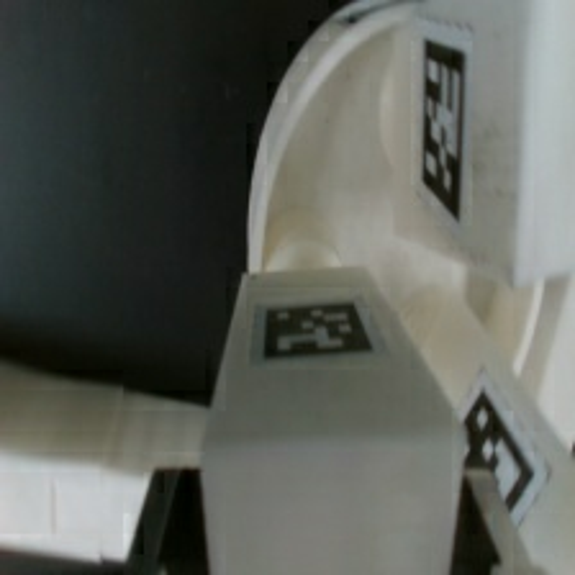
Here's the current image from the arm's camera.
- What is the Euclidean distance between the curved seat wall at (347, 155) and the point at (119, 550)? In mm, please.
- 114 millimeters
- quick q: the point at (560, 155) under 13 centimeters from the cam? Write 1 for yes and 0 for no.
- 1
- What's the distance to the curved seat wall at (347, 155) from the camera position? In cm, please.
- 14.9 centimeters
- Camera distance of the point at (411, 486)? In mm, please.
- 63 millimeters
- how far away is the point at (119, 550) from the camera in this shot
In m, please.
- 0.144 meters
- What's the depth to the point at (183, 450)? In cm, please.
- 15.8 centimeters
